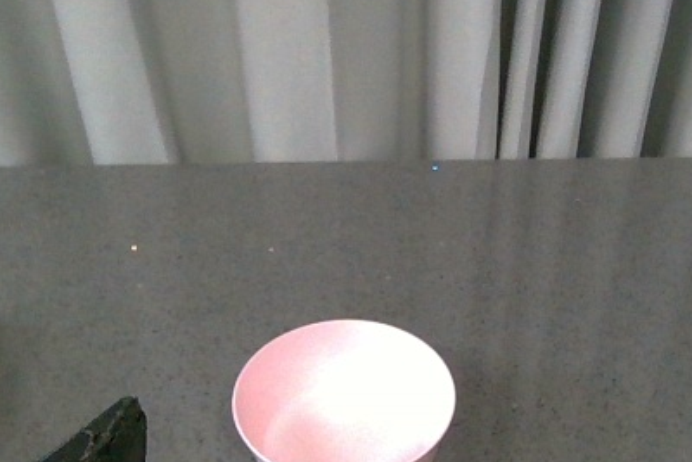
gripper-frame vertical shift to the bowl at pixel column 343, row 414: 0.23 meters down
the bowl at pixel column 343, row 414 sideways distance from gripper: 0.03 meters left
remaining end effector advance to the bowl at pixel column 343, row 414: 0.25 meters
